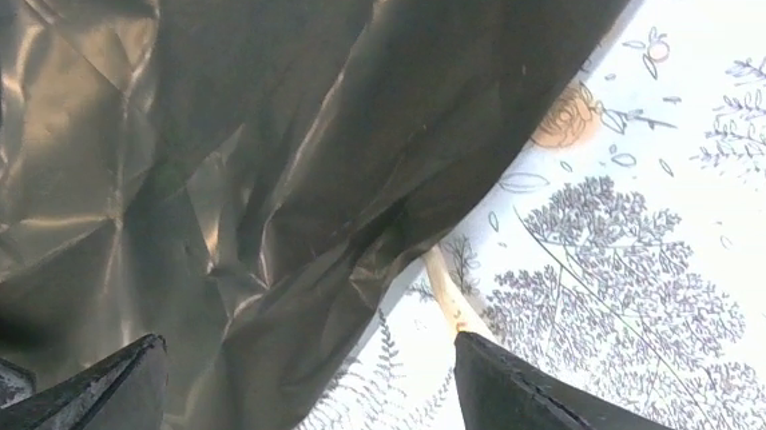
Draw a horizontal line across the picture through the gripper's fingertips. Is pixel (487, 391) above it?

nope

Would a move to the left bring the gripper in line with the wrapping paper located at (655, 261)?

nope

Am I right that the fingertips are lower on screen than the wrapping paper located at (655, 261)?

yep

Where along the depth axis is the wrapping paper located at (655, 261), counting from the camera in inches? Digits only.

9.0

